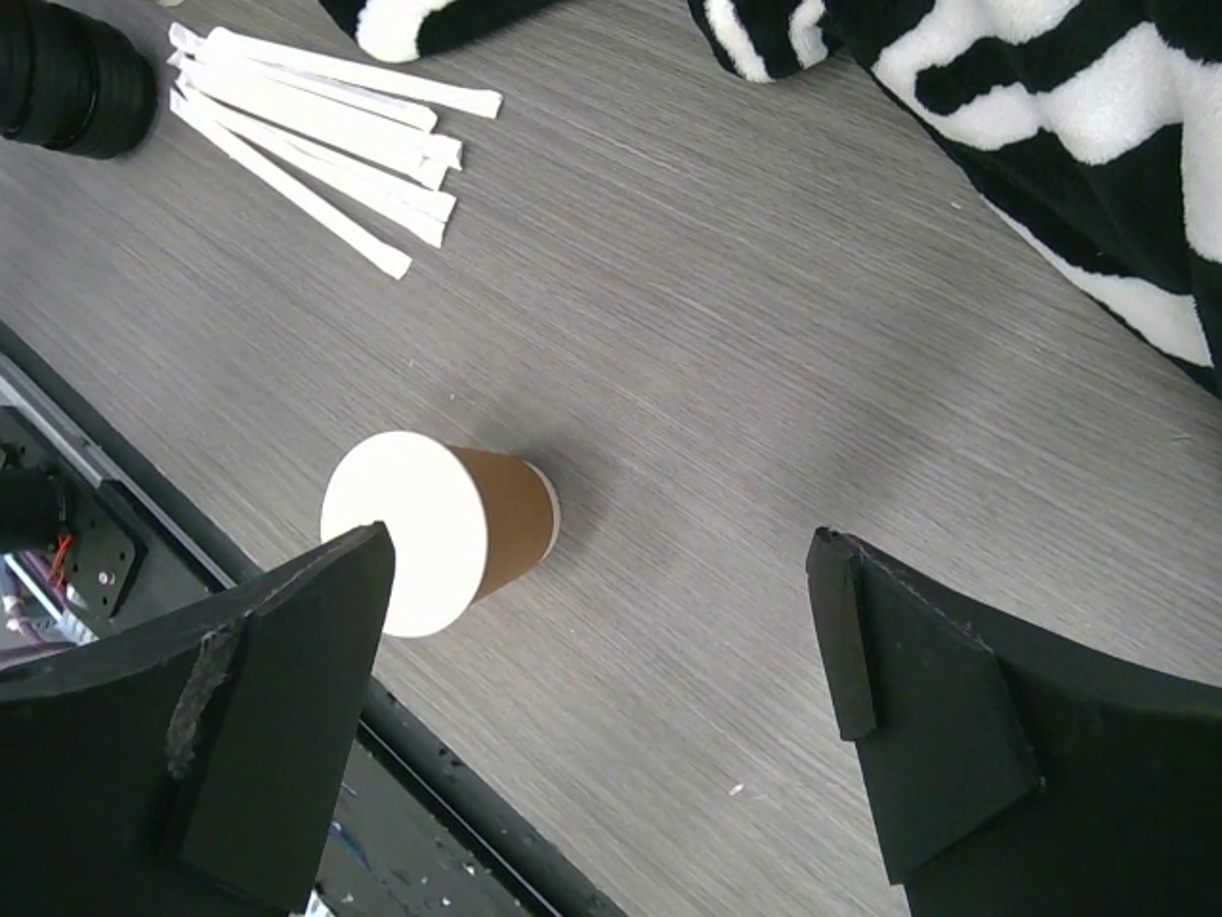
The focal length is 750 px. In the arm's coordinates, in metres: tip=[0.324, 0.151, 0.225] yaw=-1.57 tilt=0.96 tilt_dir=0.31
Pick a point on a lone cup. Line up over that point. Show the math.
Lone cup: pixel (440, 533)
Going straight down, the gripper lands at: (793, 504)
Gap right in the picture ≈ -0.129 m
Gap up in the picture ≈ -0.011 m
Picture right, in the arm's axes = (cos(yaw), sin(yaw)) = (cos(-1.57), sin(-1.57)) = (0.001, -1.000)
Picture up, in the arm's axes = (-sin(yaw), cos(yaw)) = (1.000, 0.001)
Move = gap right × picture right + gap up × picture up = -0.129 × (0.001, -1.000) + (-0.011) × (1.000, 0.001) = (-0.011, 0.129) m
Target = tip + move = (0.324, 0.151) + (-0.011, 0.129) = (0.313, 0.280) m
Length of the move = √((-0.011)² + 0.129²) = 0.129 m
Lined up already (within 0.02 m)? 0.129 ≥ 0.02, so no
